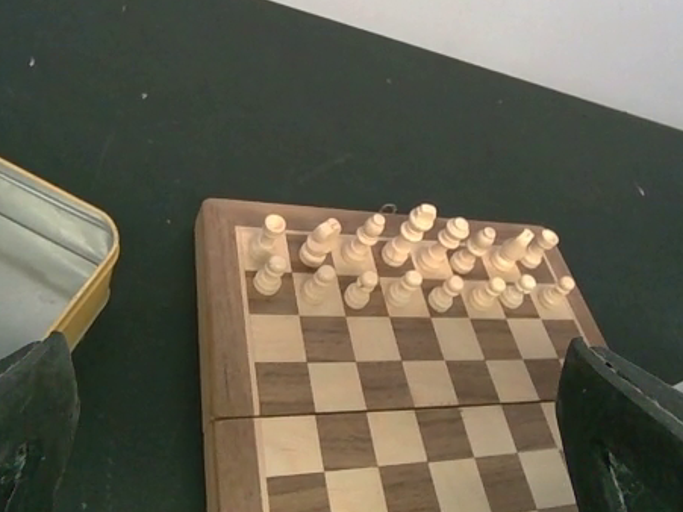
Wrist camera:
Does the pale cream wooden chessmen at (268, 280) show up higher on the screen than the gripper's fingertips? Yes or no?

yes

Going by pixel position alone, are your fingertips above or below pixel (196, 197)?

below

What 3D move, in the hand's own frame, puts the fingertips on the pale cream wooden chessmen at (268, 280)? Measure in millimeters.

left by 32 mm, down by 137 mm and forward by 216 mm

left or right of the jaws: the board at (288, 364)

left

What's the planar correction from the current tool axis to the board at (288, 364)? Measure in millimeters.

left by 18 mm and down by 167 mm

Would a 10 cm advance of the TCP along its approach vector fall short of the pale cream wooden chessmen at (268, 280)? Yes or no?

yes

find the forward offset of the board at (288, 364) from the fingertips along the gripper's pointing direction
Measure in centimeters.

17.9 cm

